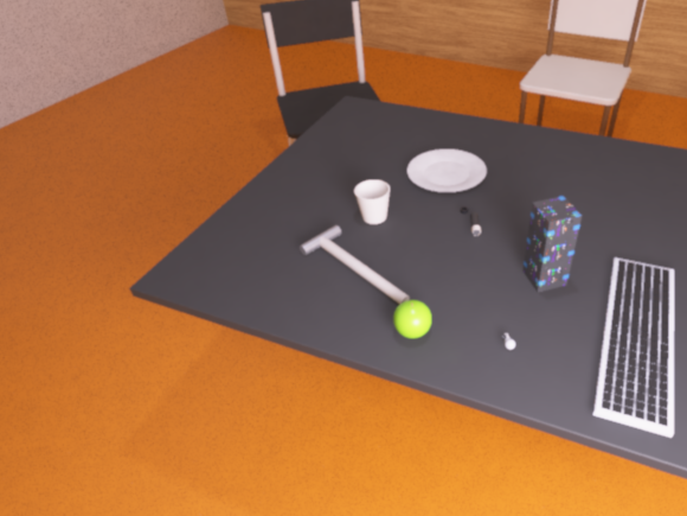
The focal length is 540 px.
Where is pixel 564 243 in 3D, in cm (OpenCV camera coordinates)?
(46.1, -3.0, 107.4)

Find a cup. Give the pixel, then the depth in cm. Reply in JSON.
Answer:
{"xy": [373, 208], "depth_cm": 136.2}

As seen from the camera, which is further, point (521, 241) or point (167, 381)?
point (167, 381)

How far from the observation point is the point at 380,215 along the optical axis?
138.8 cm

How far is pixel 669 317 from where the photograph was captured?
104.1cm

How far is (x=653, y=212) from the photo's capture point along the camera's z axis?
1314mm

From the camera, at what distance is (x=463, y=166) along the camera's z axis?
156.1 cm

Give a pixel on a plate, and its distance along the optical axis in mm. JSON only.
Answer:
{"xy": [447, 170], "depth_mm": 1556}

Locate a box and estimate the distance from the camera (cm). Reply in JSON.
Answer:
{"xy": [551, 242], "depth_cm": 106.3}

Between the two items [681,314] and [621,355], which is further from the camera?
[681,314]

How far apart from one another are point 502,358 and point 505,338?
0.04 m

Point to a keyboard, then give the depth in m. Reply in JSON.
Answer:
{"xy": [639, 349], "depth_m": 0.993}

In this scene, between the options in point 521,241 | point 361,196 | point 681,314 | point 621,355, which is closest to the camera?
point 621,355

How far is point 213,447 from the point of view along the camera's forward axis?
67.36 inches

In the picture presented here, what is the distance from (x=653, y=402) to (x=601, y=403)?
0.09m

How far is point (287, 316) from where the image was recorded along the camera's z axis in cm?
119.5

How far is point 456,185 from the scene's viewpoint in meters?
1.49

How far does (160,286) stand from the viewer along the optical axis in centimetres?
131.6

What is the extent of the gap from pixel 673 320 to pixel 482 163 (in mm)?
707

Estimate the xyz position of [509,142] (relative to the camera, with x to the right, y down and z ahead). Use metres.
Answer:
(0.527, -0.366, 1.645)

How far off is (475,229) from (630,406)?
558 millimetres
